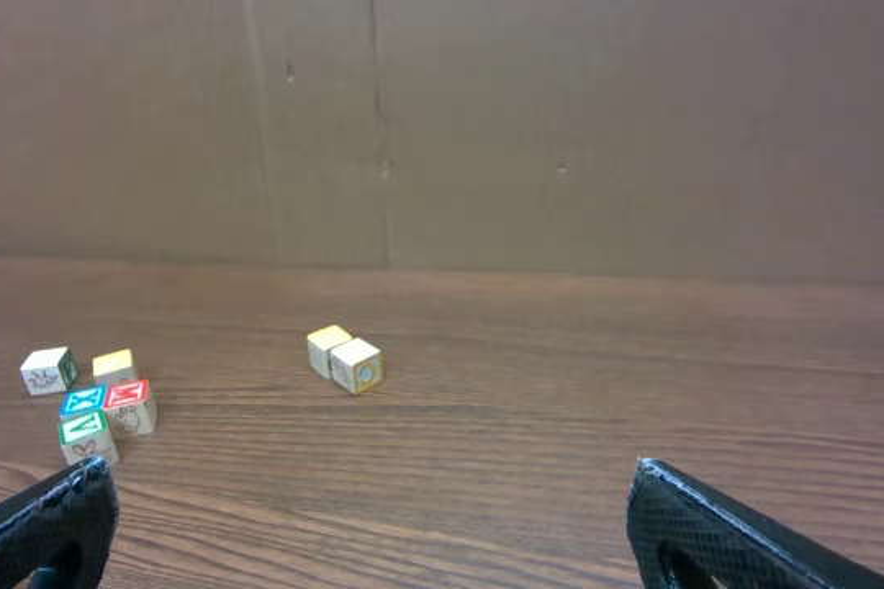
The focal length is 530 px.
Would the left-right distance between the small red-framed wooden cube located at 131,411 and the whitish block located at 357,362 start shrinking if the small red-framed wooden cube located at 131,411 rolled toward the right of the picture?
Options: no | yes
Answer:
yes
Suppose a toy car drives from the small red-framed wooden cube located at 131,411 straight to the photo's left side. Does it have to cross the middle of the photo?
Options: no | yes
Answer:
no
